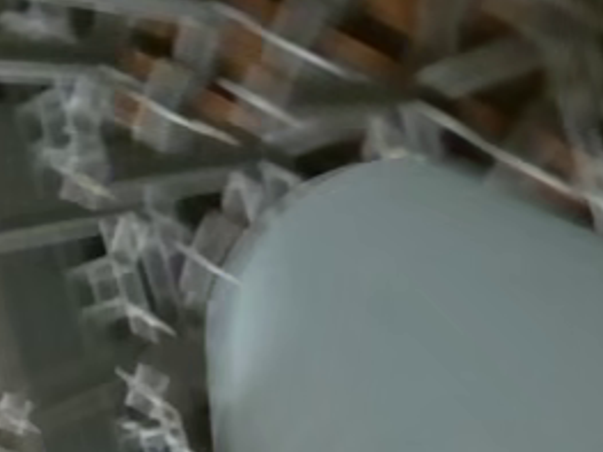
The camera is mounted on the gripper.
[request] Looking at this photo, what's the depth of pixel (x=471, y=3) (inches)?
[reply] 7.8 in
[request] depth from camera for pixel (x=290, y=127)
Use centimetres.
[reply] 23.2 cm
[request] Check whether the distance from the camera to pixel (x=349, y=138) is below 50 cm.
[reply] Yes
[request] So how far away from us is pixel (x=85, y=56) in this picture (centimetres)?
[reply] 25.5 cm
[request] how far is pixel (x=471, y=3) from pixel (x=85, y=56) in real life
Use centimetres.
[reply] 13.1 cm
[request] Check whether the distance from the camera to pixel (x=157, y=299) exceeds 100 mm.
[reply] Yes
